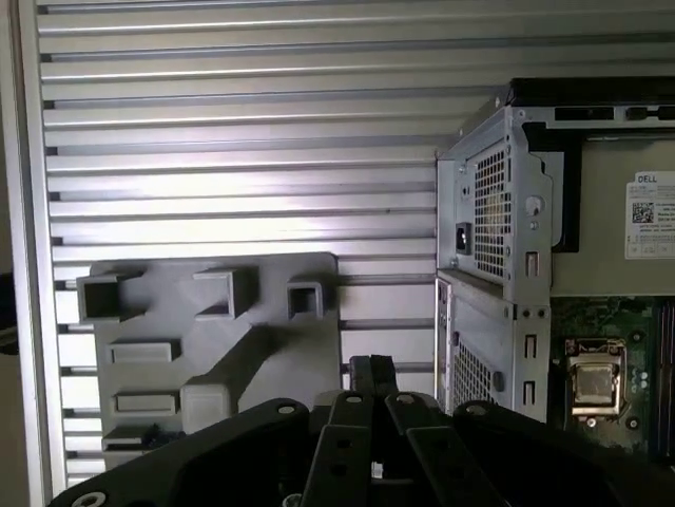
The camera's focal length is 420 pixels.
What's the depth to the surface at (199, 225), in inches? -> 14.3 inches
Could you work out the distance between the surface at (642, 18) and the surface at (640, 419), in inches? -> 13.1 inches
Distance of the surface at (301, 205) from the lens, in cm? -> 36.0 centimeters
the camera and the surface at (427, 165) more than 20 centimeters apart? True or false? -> true
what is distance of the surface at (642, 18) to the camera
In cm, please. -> 33.6 centimeters
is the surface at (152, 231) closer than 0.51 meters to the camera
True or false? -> true
